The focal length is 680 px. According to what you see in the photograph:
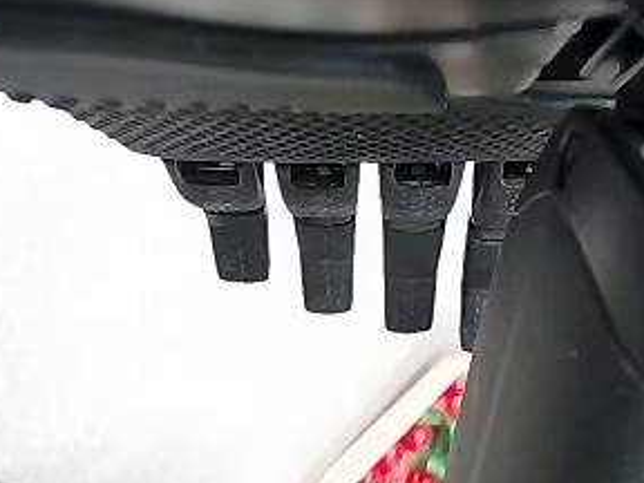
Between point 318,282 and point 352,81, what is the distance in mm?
101

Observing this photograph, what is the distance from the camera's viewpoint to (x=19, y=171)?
0.62 m

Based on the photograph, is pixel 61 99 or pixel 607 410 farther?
pixel 61 99

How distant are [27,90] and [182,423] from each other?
708 millimetres

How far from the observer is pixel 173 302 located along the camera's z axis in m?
0.73

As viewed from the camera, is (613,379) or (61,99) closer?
(613,379)

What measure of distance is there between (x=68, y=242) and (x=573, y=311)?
25.52 inches

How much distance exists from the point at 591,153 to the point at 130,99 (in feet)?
0.14

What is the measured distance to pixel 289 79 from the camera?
0.06 meters

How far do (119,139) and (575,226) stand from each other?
62mm

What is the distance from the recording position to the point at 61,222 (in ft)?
2.12

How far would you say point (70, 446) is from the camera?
64.4 centimetres

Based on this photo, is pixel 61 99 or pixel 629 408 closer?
pixel 629 408

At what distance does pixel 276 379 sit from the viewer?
0.84 m

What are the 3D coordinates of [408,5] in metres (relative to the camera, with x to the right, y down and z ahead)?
(0.007, -0.017, 0.053)

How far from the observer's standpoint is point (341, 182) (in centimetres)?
12.3

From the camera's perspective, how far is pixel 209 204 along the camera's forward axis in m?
0.13

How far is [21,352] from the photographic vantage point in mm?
615

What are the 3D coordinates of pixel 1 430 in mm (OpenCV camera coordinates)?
(-280, 166, 598)

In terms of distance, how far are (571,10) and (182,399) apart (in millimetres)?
729

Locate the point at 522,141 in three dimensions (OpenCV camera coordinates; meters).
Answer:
(0.025, -0.012, 0.086)
